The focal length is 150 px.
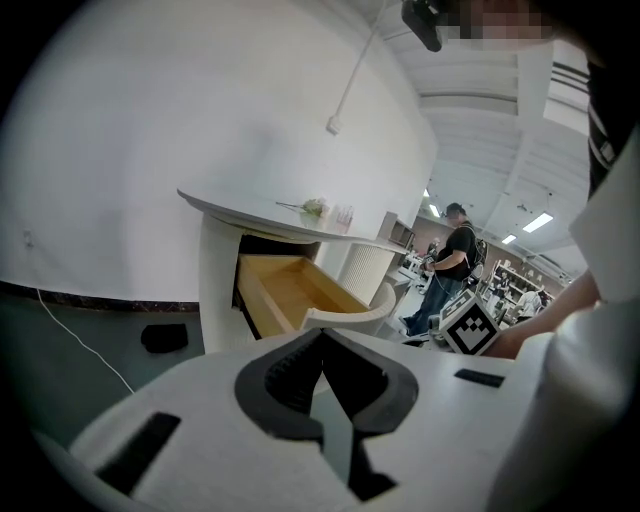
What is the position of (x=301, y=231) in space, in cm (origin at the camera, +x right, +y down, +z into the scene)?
(-3.4, -4.0, 26.1)

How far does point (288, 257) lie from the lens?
1.530ft

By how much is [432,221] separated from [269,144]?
6813mm

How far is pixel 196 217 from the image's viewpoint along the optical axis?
1.949 ft

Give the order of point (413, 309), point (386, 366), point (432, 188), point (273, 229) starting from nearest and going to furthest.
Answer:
point (386, 366) < point (273, 229) < point (413, 309) < point (432, 188)

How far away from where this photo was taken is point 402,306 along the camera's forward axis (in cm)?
249.4

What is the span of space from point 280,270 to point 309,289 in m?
0.111

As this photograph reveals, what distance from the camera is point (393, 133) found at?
3.679ft

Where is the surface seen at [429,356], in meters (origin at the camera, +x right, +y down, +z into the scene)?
(0.055, 0.052, 0.058)

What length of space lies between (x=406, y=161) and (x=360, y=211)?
3.047 feet

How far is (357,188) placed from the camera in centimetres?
115.2

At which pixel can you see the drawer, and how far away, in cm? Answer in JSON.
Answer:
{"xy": [299, 293], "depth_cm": 46.6}

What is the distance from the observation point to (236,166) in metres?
0.613

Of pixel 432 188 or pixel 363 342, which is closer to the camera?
pixel 363 342

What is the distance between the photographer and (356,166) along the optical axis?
3.429 ft

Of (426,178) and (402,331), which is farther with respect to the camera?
(426,178)

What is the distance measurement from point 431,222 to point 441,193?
2.069 metres

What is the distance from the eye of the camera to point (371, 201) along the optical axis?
132.7 cm

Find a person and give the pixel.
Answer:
[451,265]
